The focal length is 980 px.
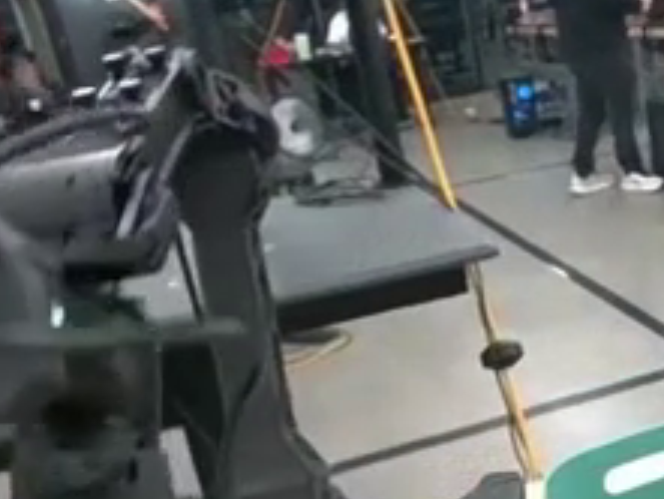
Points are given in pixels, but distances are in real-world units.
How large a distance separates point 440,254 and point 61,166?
808 millimetres

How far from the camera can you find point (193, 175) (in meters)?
0.68

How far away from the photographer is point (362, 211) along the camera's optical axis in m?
1.56

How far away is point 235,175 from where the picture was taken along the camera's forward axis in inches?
26.88

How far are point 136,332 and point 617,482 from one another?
1.361 ft

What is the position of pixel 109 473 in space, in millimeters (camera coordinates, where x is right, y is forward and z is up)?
(-88, 422, -92)

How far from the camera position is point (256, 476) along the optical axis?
2.205ft

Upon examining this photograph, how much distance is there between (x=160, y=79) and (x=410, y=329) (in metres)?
3.36

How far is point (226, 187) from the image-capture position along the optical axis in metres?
0.68

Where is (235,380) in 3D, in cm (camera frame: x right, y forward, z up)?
(-6.0, 67.0, -8.7)

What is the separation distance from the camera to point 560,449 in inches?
106.91

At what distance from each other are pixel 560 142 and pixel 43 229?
20.401ft

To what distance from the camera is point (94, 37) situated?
3.87 m

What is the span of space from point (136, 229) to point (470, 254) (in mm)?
813

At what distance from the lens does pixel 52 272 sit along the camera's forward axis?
1.350ft

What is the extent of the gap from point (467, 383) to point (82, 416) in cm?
293.3

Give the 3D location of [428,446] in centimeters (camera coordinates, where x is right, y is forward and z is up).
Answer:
(28.8, 289.9, -58.9)

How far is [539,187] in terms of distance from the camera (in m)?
5.74
